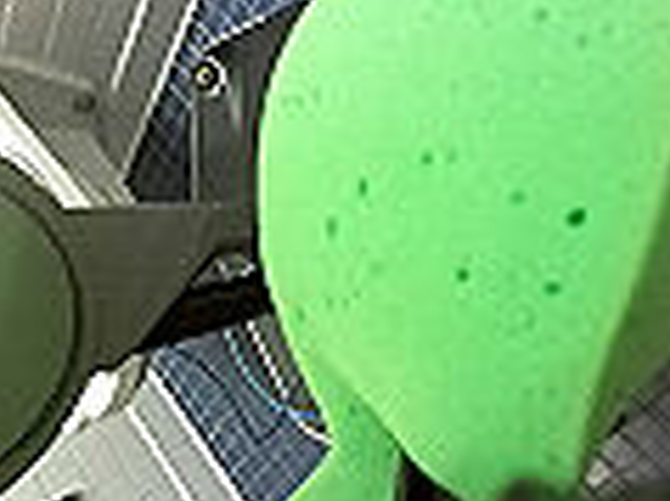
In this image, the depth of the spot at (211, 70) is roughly 68.8cm.
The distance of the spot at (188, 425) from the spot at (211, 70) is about 86.3cm.
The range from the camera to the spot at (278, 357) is 62.8cm.
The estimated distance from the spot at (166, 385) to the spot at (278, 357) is 72.6cm.
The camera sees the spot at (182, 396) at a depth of 122.9cm.
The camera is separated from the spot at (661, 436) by 67.0cm.
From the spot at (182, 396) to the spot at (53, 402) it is 113.0cm.
